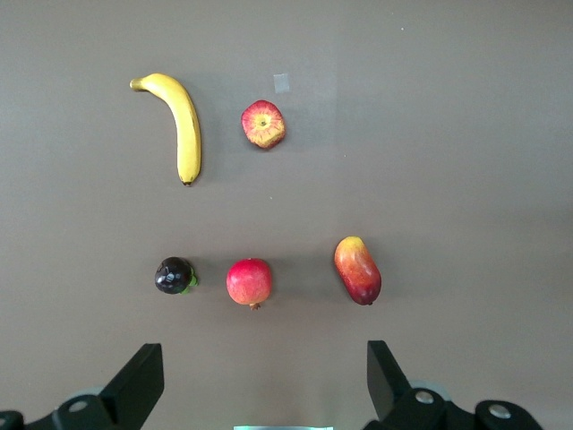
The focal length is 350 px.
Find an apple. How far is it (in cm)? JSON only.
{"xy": [261, 118], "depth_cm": 53.3}
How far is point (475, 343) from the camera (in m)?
0.65
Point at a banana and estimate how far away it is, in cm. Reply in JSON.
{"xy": [162, 85], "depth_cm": 55.2}
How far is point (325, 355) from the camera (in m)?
0.66
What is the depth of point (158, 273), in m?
0.58
